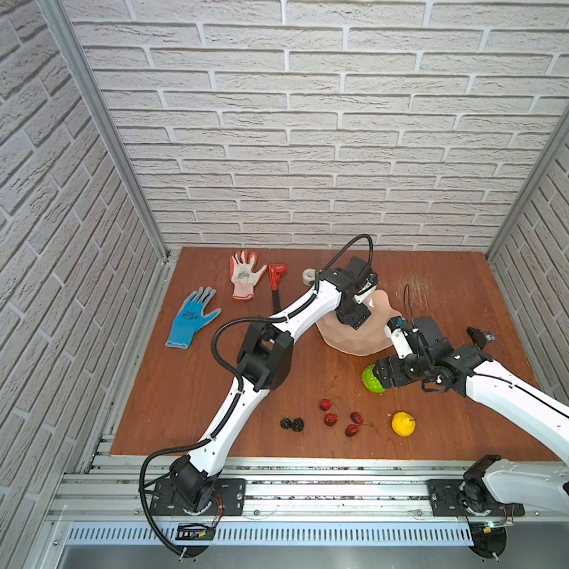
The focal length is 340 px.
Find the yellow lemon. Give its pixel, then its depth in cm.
(403, 424), 81.8 cm
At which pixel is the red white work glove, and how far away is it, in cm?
(244, 275), 116.1 cm
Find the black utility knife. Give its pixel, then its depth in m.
(479, 338), 1.015 m
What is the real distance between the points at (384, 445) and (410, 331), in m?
0.340
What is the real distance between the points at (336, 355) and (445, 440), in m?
0.348
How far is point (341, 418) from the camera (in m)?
0.871
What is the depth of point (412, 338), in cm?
67.1
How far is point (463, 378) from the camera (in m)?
0.573
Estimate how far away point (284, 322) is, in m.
0.663
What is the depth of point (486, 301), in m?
1.123
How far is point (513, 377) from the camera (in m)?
0.544
